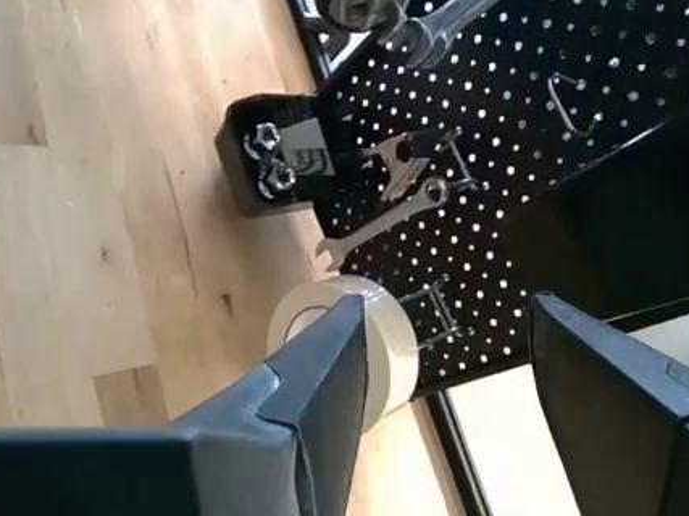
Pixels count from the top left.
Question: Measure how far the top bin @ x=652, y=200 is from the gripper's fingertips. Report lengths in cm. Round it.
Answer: Looks like 19 cm.

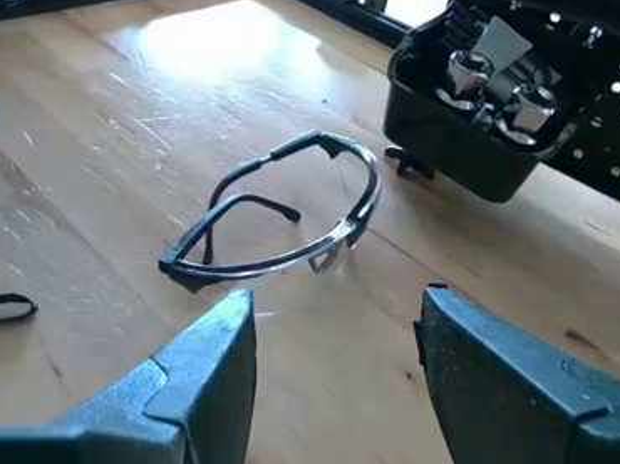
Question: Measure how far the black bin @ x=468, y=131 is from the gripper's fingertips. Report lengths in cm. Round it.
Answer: Looks like 20 cm.

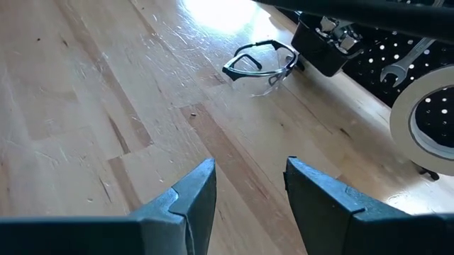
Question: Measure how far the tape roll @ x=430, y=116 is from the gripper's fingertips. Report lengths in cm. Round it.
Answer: Looks like 38 cm.

